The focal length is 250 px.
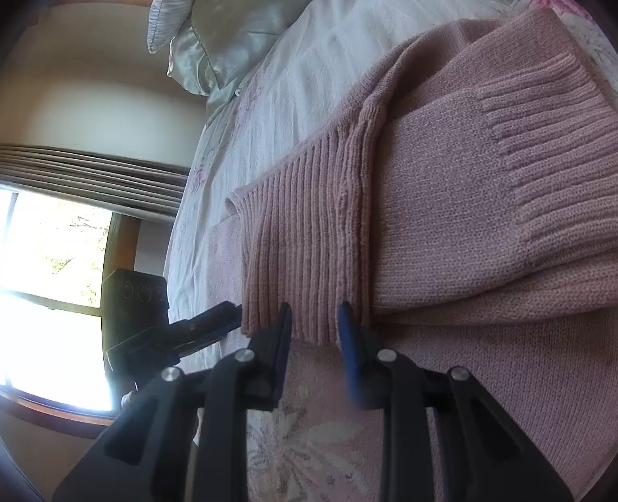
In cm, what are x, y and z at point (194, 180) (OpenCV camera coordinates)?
(-36.1, -22.0, 68.8)

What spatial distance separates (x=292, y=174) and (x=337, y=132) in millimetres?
50

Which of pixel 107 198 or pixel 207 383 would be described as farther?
pixel 107 198

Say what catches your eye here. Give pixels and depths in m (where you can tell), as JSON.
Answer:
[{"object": "sleeve", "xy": [511, 213], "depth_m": 0.072}, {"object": "ribbed hem", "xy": [309, 245], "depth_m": 0.157}, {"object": "window", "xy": [47, 301]}]

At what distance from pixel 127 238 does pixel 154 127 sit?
31.31 inches

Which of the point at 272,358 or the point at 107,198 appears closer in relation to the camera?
the point at 272,358

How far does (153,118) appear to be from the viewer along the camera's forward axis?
1297 millimetres

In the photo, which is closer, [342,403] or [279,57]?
[342,403]

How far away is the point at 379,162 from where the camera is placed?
0.425 feet

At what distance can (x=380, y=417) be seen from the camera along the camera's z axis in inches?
4.49

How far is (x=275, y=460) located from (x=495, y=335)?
0.25 m

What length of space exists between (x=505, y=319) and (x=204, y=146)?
0.87 metres

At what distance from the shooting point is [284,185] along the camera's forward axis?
188 millimetres

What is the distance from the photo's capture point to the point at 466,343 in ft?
0.29

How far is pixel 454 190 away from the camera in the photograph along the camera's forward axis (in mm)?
94

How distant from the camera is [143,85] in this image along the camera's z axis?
125.2 centimetres

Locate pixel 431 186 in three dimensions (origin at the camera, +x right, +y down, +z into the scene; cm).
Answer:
(5.9, -3.1, 10.4)

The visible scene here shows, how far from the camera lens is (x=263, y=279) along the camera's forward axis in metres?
0.18
